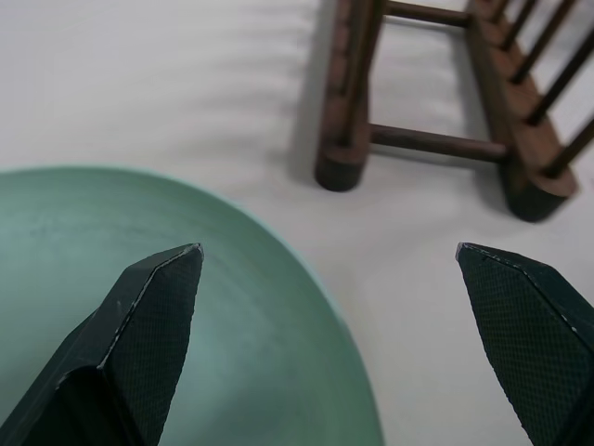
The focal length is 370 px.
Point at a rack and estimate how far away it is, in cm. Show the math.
Position in the image: (428, 145)
Opposite edges: (327, 80), (548, 110)
Size in the image = sqrt((548 - 327)^2 + (110 - 80)^2) = 223 px
Real size ≈ 11.5 cm
Depth = focal length * real size / size in the image = 370 * 11.5 / 223 = 19.1 cm
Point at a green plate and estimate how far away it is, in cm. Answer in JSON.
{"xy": [261, 306], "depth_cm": 12.8}
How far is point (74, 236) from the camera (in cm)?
13.7
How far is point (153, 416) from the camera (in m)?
0.068
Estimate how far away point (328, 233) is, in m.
0.152
